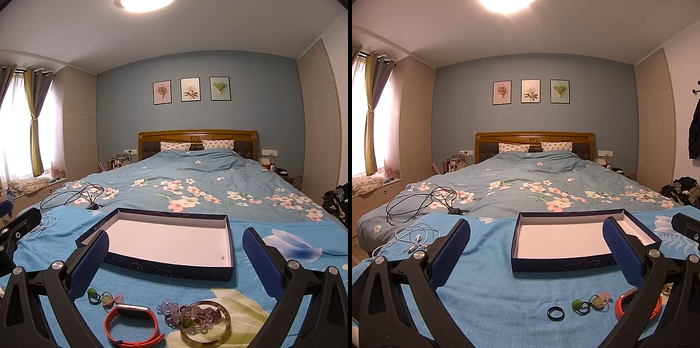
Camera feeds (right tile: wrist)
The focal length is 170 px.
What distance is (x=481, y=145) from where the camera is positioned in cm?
243.0

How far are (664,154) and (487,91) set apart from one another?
109.72 inches

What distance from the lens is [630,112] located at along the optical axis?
217.9 centimetres

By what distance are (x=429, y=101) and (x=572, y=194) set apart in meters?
2.836

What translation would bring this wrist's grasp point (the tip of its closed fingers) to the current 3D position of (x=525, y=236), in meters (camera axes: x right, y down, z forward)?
(-0.011, 0.108, 0.225)

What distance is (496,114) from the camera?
241.2 centimetres

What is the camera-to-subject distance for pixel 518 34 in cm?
160.2

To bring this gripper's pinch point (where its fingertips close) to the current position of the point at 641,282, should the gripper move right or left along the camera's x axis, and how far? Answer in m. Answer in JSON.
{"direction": "right", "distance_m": 0.045}

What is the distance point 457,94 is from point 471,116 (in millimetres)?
514

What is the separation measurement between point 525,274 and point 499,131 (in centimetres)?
239.9

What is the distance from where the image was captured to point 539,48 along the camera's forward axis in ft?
6.571

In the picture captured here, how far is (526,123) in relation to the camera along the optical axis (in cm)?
239.5

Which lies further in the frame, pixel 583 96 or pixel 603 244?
pixel 583 96

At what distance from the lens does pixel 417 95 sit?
78.93 inches

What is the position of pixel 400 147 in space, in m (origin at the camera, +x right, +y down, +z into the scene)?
(-1.805, -0.366, 1.848)

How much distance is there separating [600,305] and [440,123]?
10.027 ft

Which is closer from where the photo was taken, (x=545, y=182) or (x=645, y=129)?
(x=545, y=182)

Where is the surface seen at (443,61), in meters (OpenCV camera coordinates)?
(-1.478, -1.936, 2.109)

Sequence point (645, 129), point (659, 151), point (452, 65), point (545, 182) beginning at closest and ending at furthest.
point (545, 182) < point (659, 151) < point (645, 129) < point (452, 65)

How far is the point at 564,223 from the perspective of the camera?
1.334ft

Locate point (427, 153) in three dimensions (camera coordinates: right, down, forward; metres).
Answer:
(-1.729, -0.347, 2.507)

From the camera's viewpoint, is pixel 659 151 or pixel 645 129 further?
pixel 645 129

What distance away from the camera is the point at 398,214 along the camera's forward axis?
1.955 feet

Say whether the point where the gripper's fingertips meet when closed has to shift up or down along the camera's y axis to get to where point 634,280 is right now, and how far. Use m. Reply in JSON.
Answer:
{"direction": "down", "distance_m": 0.020}

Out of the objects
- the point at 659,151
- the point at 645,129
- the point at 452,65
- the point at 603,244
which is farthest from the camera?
the point at 452,65

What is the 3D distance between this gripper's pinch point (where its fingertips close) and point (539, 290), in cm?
15.5

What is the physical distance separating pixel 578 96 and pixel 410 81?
263.4 centimetres
